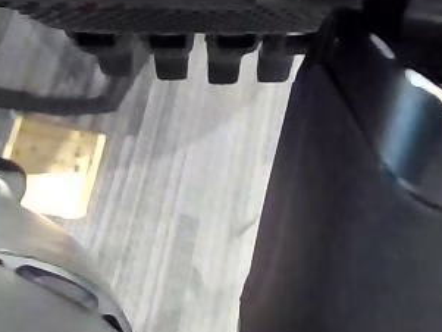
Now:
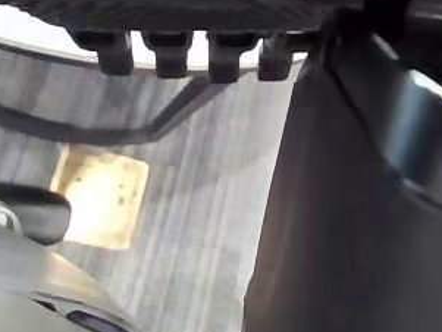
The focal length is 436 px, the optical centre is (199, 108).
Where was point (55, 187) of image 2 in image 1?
[8, 154]
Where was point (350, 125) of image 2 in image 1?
on the gripper
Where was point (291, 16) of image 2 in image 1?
on the gripper
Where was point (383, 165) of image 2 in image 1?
on the gripper
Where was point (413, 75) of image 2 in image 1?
on the gripper
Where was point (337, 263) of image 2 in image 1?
on the gripper
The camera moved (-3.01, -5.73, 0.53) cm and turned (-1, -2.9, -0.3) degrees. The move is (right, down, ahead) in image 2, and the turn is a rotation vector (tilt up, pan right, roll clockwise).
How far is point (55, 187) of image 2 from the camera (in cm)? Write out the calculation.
Match in image 1: (8, 154)
Lens distortion: small
With the camera's turn undone = (8, 154) rotated by (1, 2.9, 0.3) degrees = (34, 145)
Disparity in y = 145 - 187 = -42 px
Pixels from centre = 145 - 108 = 37 px
Depth = (focal length * move down - pixels from centre * move ahead) / disparity = (436 * (-5.73) - 37 * 0.53) / (-42) = (-2498.28 - 19.61) / (-42) = -2517.89 / (-42) = 59.9 cm
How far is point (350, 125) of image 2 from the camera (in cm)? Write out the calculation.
Match in image 1: it moves with the camera, so can't triangulate
Depth ~ 5.2 cm
